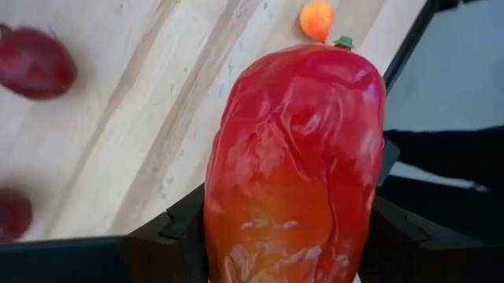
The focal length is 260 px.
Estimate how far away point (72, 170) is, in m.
0.223
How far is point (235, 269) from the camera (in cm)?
7.0
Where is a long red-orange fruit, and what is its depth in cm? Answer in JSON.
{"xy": [295, 164], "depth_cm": 6.8}
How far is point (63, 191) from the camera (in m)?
0.225
